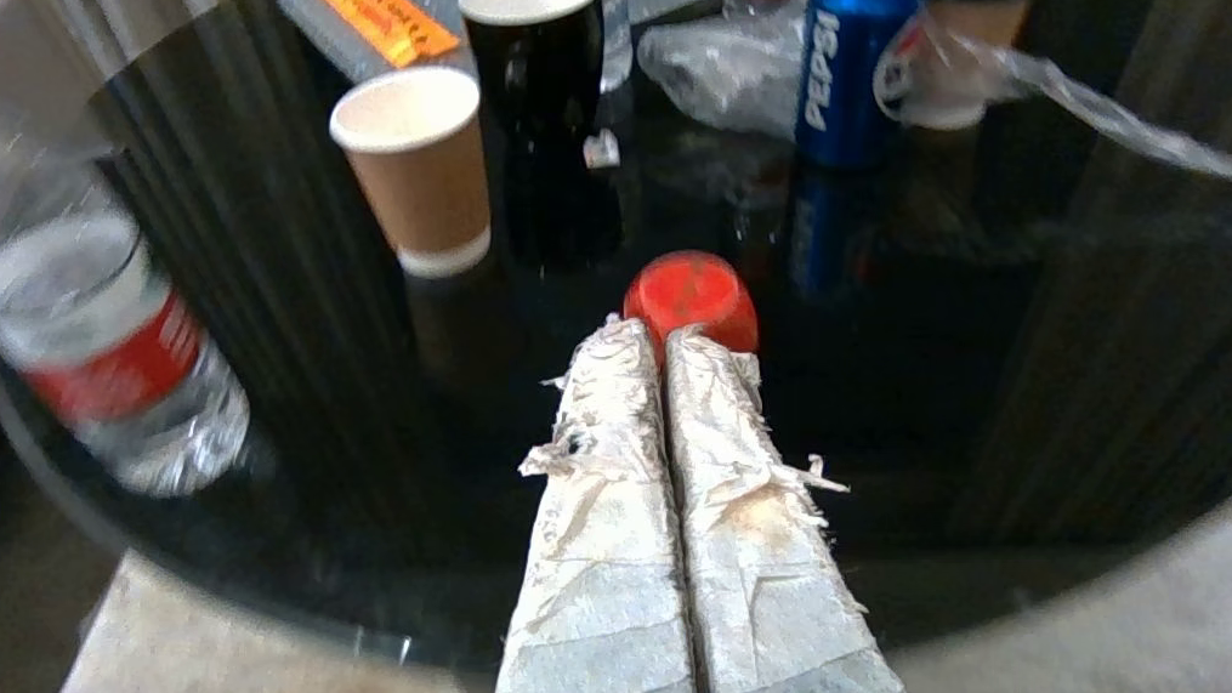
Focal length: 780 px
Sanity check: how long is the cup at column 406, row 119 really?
116 mm
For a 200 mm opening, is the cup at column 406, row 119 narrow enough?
yes
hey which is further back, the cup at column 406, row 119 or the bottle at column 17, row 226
the cup
